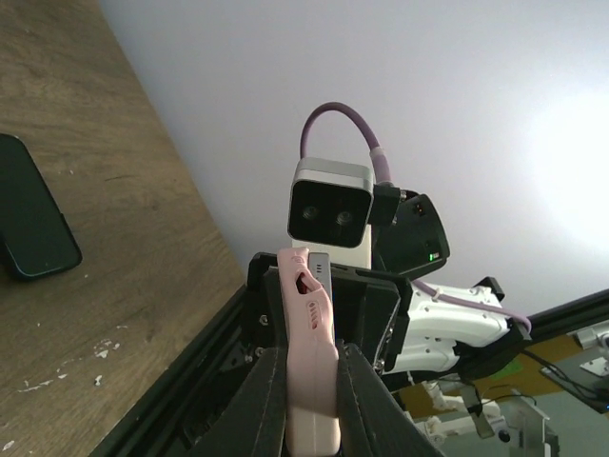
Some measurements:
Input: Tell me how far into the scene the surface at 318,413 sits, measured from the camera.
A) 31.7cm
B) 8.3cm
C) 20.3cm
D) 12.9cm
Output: B
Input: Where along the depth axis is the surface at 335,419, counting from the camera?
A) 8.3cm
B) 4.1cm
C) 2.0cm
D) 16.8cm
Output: A
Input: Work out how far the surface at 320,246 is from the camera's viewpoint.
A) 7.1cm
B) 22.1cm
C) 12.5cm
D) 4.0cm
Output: B
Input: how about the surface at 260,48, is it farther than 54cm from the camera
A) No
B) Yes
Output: B
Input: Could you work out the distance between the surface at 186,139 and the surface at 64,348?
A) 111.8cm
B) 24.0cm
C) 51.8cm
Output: C
